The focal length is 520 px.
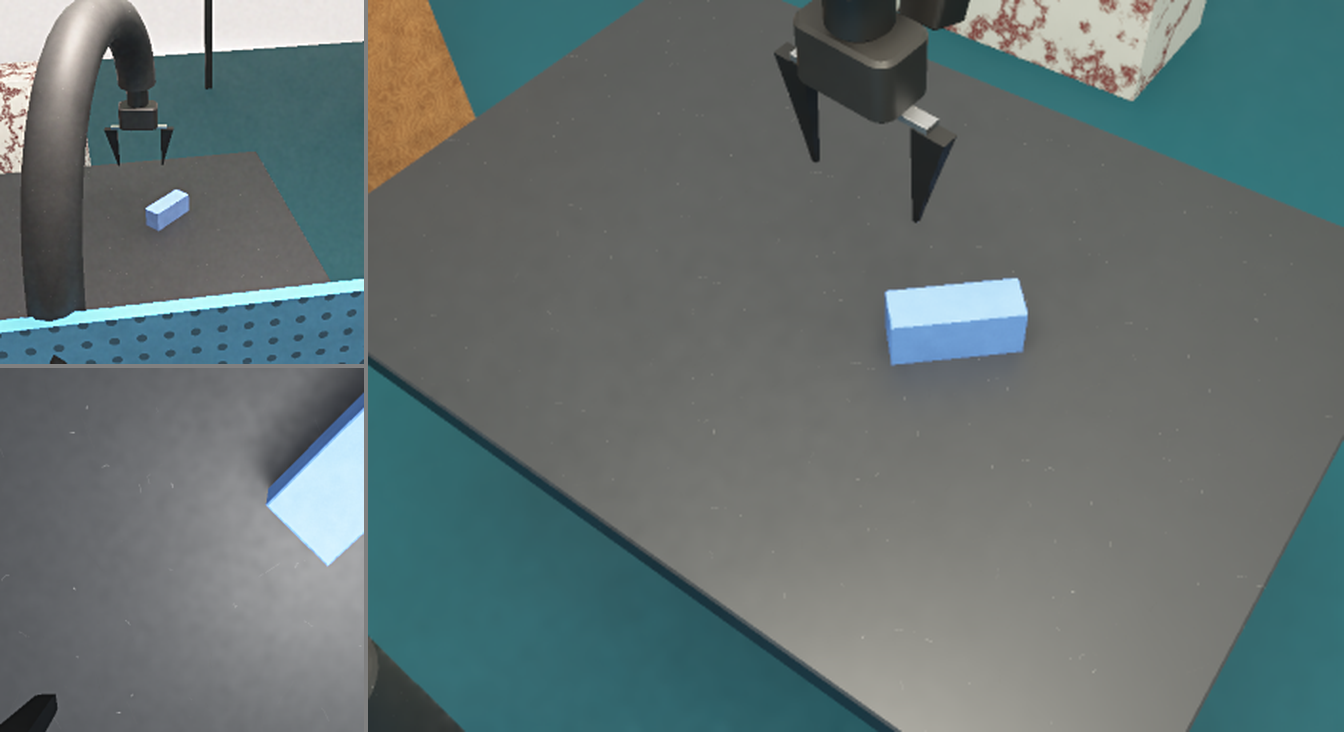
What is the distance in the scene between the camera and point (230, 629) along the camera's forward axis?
0.996 ft

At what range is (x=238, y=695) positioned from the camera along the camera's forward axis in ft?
1.031

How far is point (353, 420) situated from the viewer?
215 millimetres

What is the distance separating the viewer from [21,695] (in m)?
0.340

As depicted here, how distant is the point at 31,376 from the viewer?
0.935 ft

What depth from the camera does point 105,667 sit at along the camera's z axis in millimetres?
325

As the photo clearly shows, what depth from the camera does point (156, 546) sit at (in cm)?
29.8
